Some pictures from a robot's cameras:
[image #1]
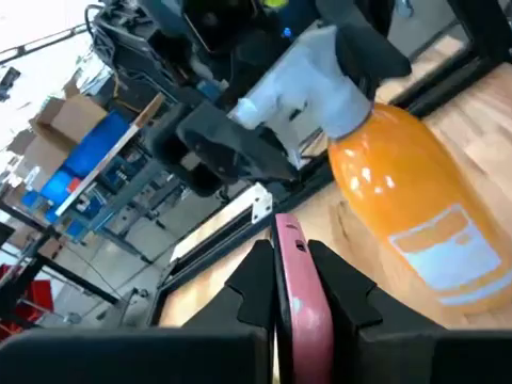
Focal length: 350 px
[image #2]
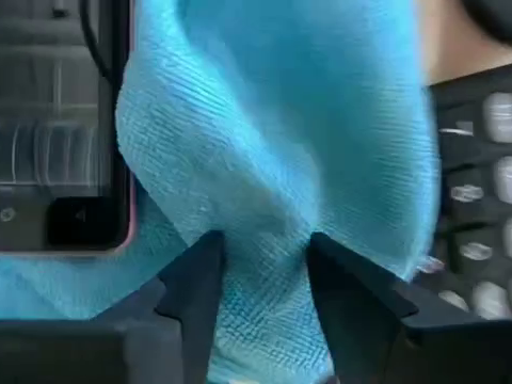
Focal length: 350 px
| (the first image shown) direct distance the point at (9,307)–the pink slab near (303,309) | 291.4 centimeters |
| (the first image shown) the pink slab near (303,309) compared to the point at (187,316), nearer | the pink slab near (303,309) |
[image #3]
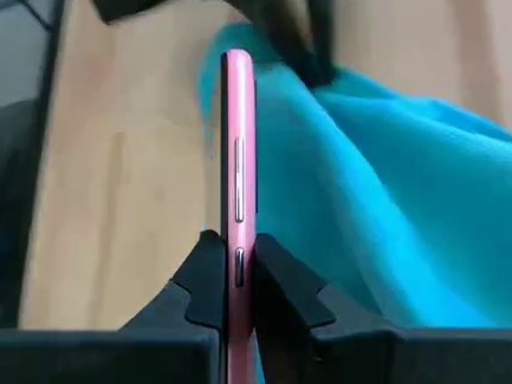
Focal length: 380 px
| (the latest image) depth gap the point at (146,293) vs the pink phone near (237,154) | 14.4 centimeters |
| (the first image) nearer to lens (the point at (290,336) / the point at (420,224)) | the point at (290,336) |
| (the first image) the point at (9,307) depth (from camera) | 232.2 centimeters |
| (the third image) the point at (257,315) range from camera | 8.4 centimeters |
